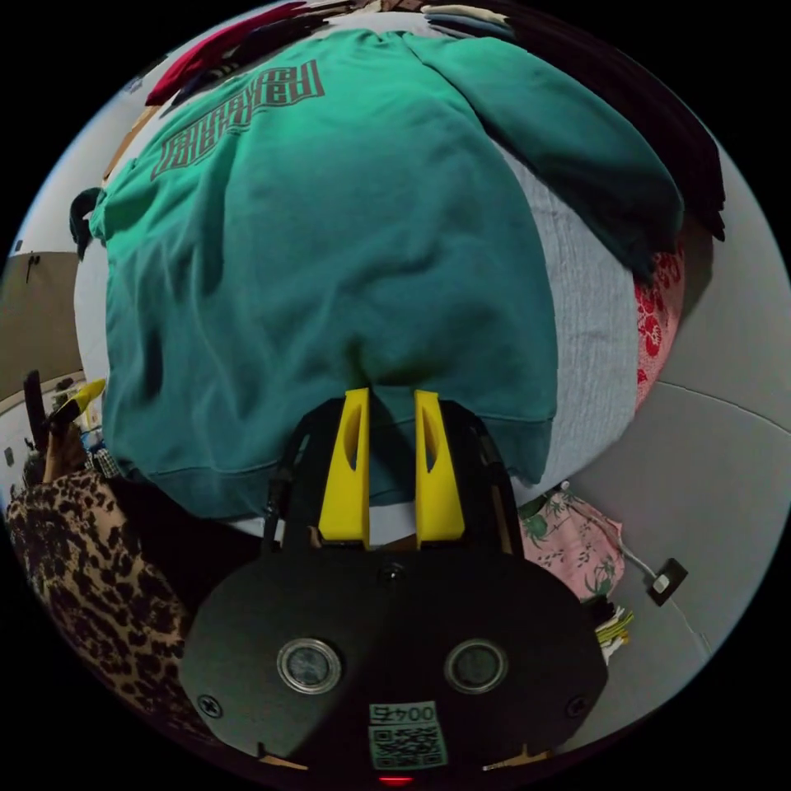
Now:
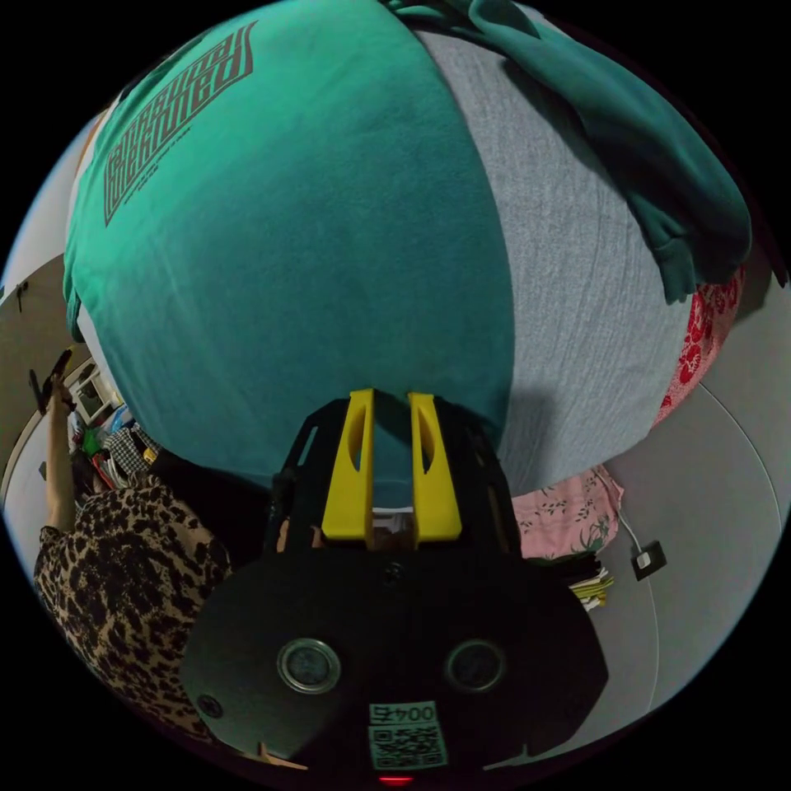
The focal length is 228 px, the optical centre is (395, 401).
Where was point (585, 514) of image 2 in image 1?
[586, 558]
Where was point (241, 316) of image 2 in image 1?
[234, 283]
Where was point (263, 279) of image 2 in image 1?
[263, 251]
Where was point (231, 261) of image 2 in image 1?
[240, 238]
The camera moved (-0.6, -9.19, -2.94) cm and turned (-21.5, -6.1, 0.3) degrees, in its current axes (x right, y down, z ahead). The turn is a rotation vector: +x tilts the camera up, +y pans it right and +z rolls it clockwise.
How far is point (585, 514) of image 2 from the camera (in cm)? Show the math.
In image 1: (586, 558)
Lens distortion: too large to triangulate
Estimated depth ≈ 54.0 cm
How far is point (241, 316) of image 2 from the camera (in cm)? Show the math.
In image 1: (234, 283)
Lens distortion: too large to triangulate
Estimated depth ≈ 15.5 cm
